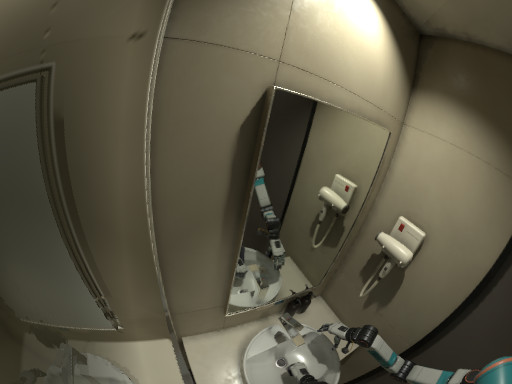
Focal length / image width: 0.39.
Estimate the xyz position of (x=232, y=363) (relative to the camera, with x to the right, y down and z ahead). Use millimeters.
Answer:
(-103, 755, 643)

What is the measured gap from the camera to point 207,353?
0.664 m

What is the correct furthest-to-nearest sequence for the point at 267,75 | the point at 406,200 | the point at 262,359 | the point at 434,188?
1. the point at 262,359
2. the point at 406,200
3. the point at 434,188
4. the point at 267,75

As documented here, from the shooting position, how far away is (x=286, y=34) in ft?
1.030

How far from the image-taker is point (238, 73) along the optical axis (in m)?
0.324

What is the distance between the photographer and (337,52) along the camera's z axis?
375 millimetres

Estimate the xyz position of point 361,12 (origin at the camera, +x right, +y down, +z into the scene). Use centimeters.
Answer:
(29.0, -49.3, 33.1)

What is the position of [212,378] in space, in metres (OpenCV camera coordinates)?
(-0.182, 0.779, 0.558)

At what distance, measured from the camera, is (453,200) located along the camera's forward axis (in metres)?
0.461

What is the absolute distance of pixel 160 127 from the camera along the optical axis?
1.032 feet

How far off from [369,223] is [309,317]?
613mm

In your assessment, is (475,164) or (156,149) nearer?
(156,149)

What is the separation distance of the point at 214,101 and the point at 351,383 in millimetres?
1573

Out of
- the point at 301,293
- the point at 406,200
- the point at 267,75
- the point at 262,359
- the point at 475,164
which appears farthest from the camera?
the point at 301,293

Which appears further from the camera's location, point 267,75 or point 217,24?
point 267,75

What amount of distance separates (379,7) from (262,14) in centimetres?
43.5

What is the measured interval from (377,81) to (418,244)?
603mm

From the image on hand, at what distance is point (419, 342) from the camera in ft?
1.552

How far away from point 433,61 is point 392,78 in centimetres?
27.3

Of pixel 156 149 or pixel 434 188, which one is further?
pixel 434 188

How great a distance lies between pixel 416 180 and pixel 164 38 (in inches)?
35.02

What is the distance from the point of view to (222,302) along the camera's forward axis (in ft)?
2.174

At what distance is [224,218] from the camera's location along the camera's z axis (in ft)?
1.558
